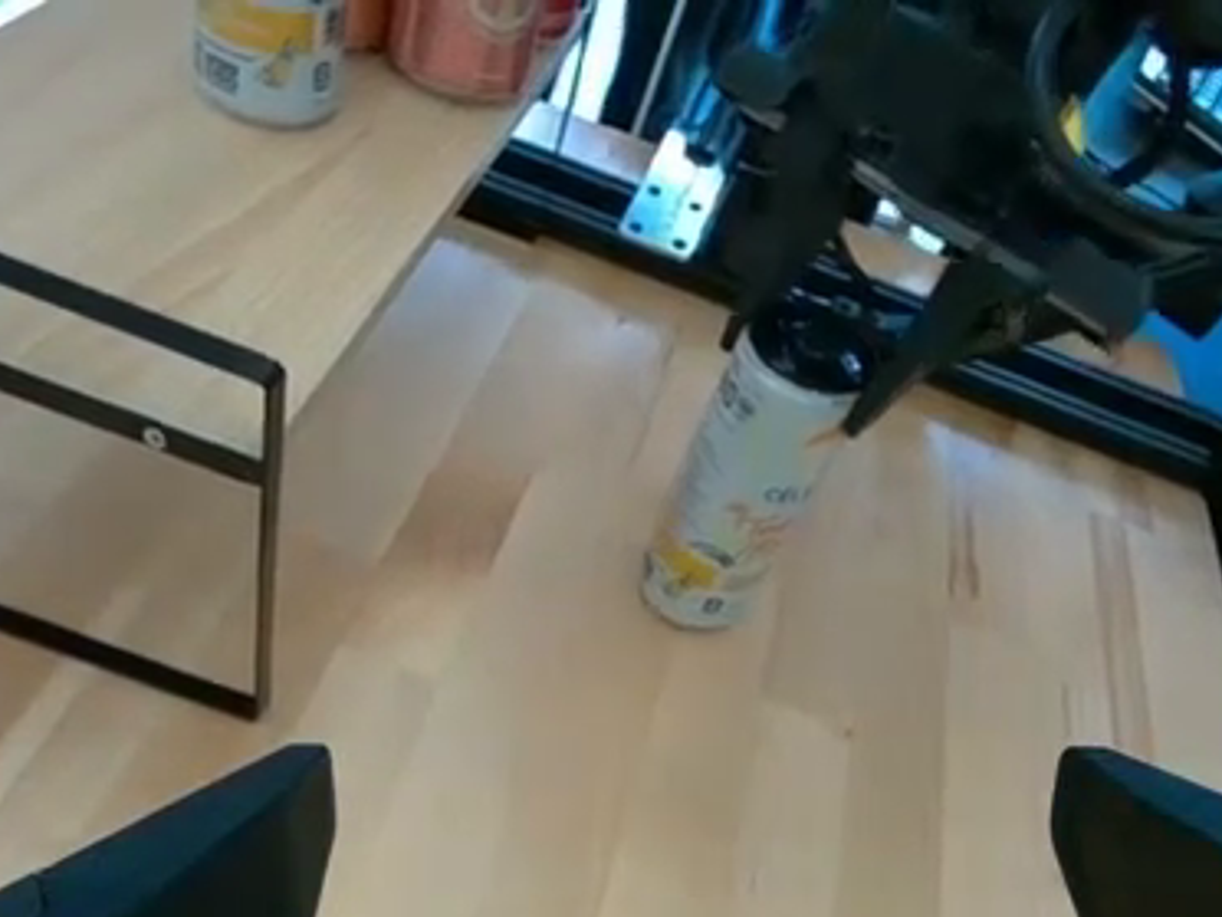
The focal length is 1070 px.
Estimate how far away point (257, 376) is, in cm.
29.5
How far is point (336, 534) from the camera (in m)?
0.50
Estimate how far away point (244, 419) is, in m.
0.33
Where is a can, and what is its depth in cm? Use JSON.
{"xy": [287, 100], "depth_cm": 42.1}
